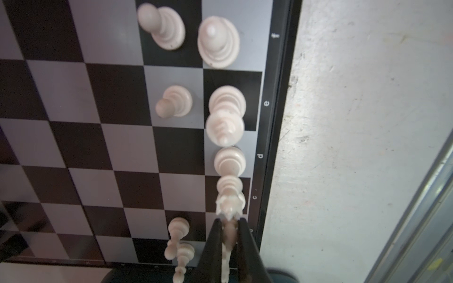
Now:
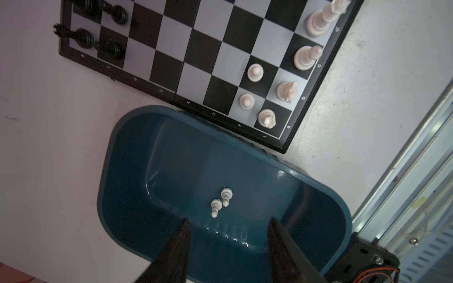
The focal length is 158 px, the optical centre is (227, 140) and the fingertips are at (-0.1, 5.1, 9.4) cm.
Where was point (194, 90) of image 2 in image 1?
[122, 254]
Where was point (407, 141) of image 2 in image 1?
[403, 214]
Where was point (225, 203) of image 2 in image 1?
out of view
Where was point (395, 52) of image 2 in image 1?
[354, 134]
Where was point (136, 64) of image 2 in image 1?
[45, 249]
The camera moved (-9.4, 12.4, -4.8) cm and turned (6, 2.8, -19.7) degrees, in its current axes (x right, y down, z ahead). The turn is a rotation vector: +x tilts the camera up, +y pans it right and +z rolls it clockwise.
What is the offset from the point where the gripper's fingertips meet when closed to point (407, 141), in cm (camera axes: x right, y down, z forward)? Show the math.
Same point in image 1: (403, 214)
Lens distortion: small
Without the rotation = (403, 214) rotated by (-6, -2.8, 19.7) degrees = (361, 287)
Shift in y = 287 - 141 = 146 px
Pixels from centre = 287 - 140 = 147 px
Depth = (focal length * move down - pixels from centre * move ahead) / shift = (158 * 12.4 - 147 * (-4.8)) / 146 = (1959.2 - (-705.6)) / 146 = 2664.8 / 146 = 18.3 cm
Right of the camera = (x - centre x) * depth / focal length = (407 - 227) * 18.3 / 158 = 20.8 cm
Down from the camera = (y - centre y) * depth / focal length = (141 - 140) * 18.3 / 158 = 0.1 cm
From the fingertips = (right, down, depth) - fingertips = (20.8, 0.1, 18.3) - (-0.1, 5.1, 9.4) = (20.9, -5.0, 8.9) cm
Between the fingers? no
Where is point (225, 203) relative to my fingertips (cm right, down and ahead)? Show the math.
Same point in image 1: out of view, so can't triangulate
Depth ~ 20.0 cm
Right of the camera ~ -0.2 cm
Down from the camera ~ 7.5 cm
From the fingertips = (right, down, depth) - fingertips = (-0.2, 7.5, 20.0) - (-0.1, 5.1, 9.4) = (-0.1, 2.4, 10.6) cm
Between the fingers? no
